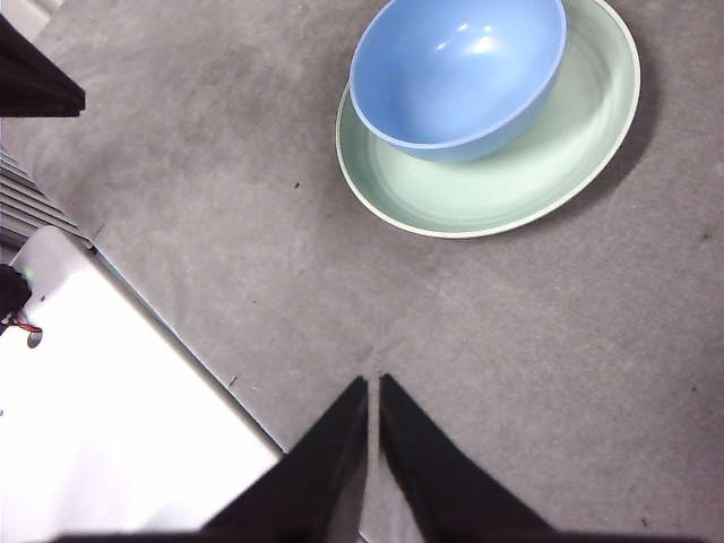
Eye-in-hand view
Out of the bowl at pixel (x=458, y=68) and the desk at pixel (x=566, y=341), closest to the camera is the desk.
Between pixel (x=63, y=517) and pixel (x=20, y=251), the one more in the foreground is pixel (x=63, y=517).
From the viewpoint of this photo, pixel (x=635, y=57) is three hundred three millimetres away.
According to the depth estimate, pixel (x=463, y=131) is three hundred fifty-seven millimetres from the camera.
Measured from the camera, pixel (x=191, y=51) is five hundred twelve millimetres away.
